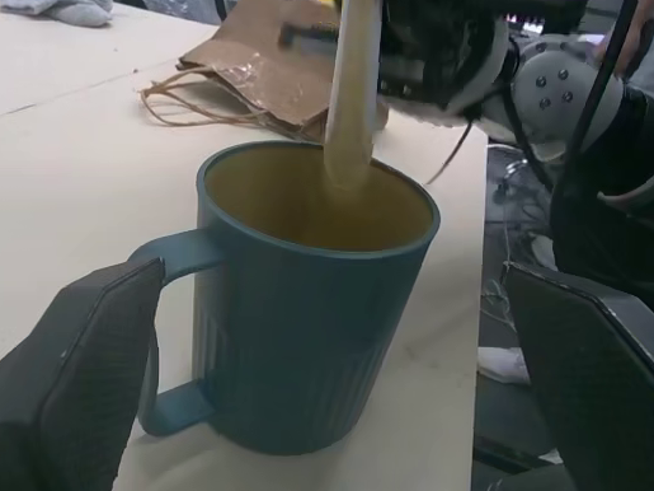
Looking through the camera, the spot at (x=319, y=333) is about 0.153 meters away.
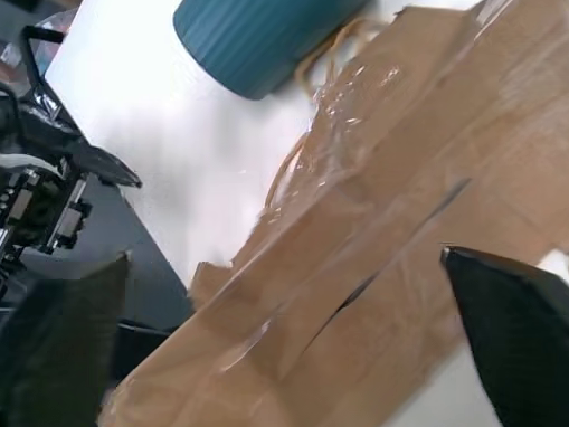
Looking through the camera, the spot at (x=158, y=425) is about 0.151 meters away.
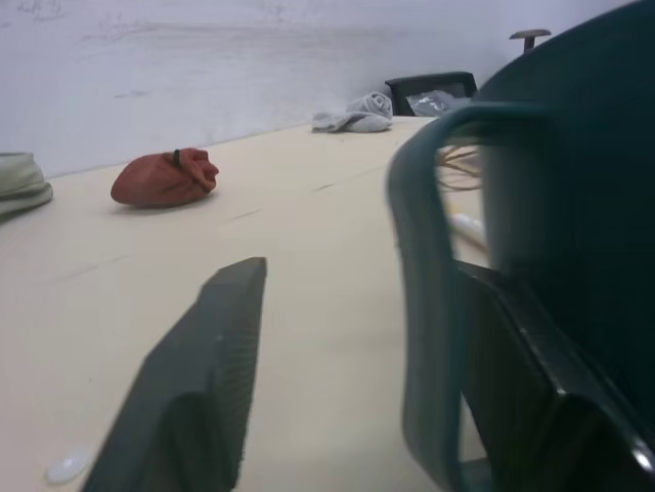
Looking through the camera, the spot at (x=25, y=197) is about 0.393 meters away.
